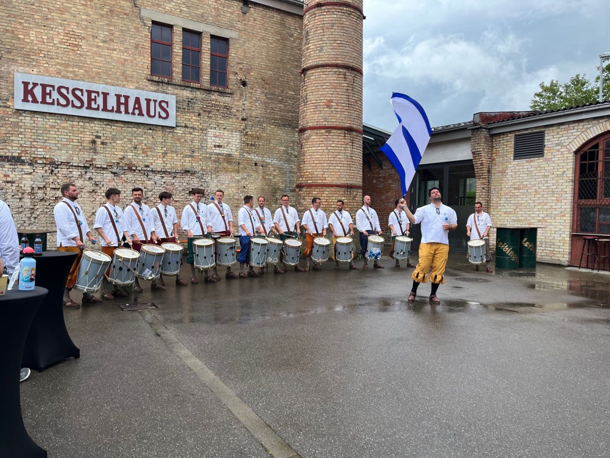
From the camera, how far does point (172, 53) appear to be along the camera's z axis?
1413 cm

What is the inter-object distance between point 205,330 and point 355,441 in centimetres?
334

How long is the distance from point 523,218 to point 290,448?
43.9 feet

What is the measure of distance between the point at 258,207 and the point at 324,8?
6757mm

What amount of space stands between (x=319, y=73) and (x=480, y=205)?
6.10m

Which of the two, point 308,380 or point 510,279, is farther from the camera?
point 510,279

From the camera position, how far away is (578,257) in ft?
43.7

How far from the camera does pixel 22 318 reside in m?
3.08

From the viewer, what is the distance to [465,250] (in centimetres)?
1667

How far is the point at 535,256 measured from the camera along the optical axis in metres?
13.0

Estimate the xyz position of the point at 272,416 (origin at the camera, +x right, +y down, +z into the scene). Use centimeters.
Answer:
(-26, 149, 373)

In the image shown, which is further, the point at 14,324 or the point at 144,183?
the point at 144,183

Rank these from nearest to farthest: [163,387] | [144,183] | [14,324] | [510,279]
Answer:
[14,324], [163,387], [510,279], [144,183]

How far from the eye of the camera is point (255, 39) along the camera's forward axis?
15375 millimetres

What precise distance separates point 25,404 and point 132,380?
877 millimetres

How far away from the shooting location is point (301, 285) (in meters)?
9.75

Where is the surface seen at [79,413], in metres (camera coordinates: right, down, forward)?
(-1.80, 1.47, 3.73)

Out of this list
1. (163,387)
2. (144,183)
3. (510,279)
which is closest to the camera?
(163,387)

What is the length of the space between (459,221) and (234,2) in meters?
10.8

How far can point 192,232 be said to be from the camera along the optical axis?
1016 centimetres

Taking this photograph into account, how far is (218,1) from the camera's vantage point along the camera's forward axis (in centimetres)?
1473

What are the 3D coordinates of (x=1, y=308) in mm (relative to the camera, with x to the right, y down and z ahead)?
(-1903, 500, 2938)

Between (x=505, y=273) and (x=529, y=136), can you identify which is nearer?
(x=505, y=273)
